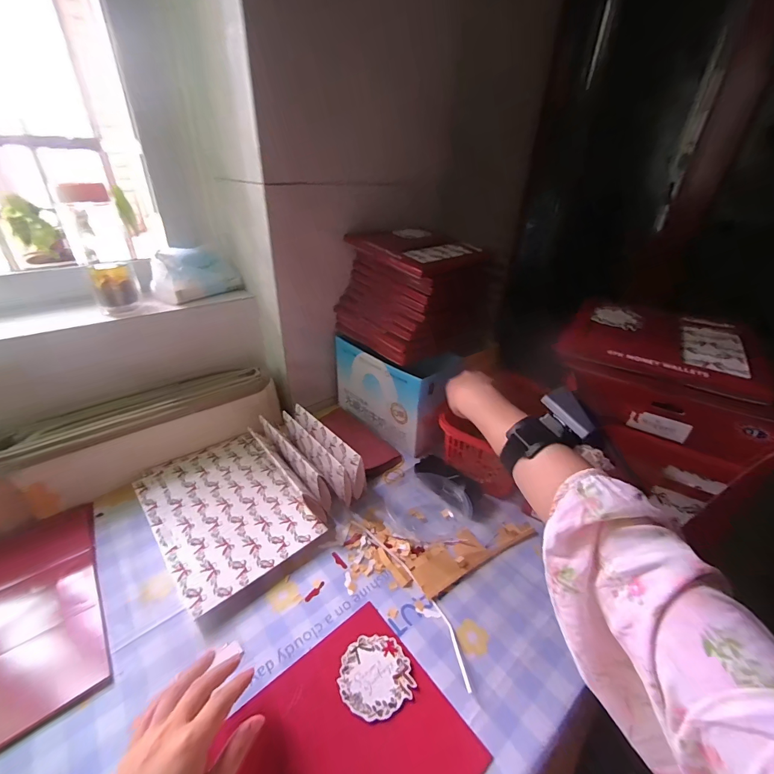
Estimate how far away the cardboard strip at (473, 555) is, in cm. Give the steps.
Edge pixels: (423, 592), (528, 523)
True span ≈ 17.1 cm
Span in the image = √((528 - 423)² + (592 - 523)²) = 126 px
Focal length ≈ 360 px
Distance = focal length × true span / span in the image = 360 × 17.1 / 126 = 48.9 cm
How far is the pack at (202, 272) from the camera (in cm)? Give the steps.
Edge pixels: (150, 284), (243, 282)
True span ≈ 16.5 cm
Span in the image = √((243 - 150)² + (284 - 282)²) = 93 px
Distance = focal length × true span / span in the image = 360 × 16.5 / 93 = 63.9 cm
